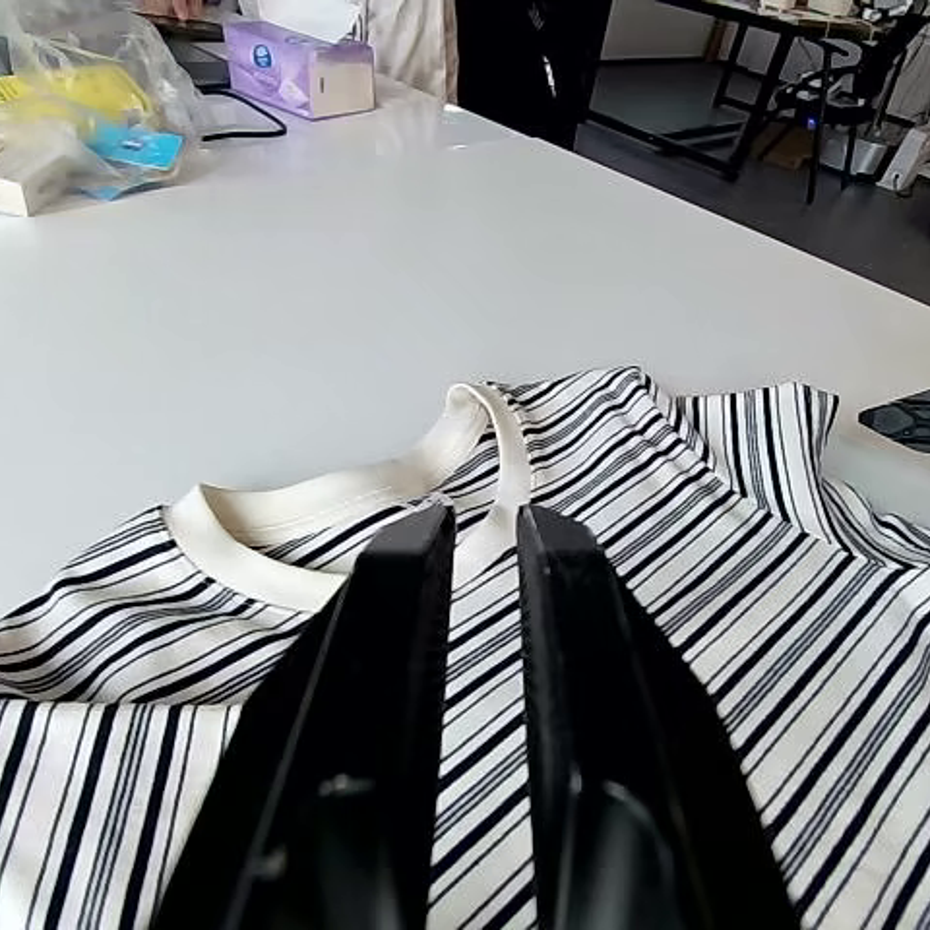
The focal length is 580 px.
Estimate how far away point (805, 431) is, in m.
0.30
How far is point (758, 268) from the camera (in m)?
0.52
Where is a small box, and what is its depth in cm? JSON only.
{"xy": [295, 72], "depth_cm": 60.2}
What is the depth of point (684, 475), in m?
0.29
